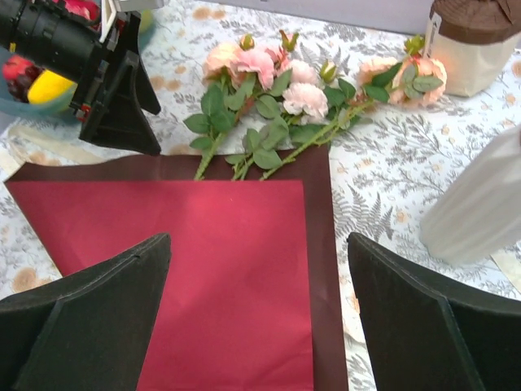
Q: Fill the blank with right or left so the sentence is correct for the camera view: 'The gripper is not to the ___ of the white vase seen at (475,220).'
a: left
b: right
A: b
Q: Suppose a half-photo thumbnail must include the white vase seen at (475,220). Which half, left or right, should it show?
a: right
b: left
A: a
